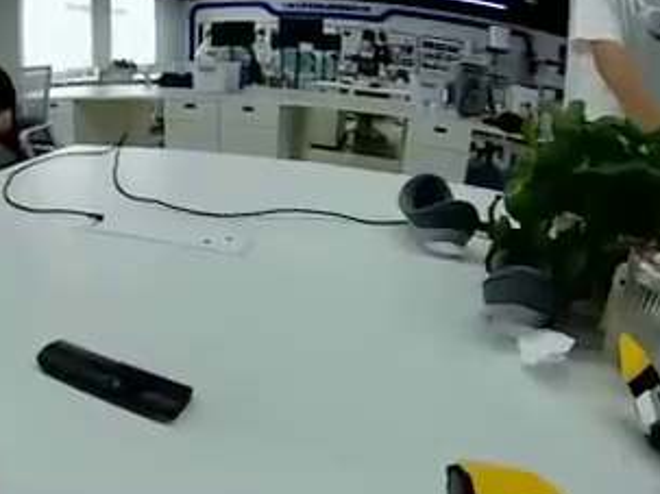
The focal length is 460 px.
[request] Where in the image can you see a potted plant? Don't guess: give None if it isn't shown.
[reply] (597, 201)
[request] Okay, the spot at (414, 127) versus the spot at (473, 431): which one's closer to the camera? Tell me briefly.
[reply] Looks like the spot at (473, 431).
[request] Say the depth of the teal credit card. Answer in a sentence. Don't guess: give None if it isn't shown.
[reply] None
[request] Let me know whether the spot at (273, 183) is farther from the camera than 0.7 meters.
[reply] Yes
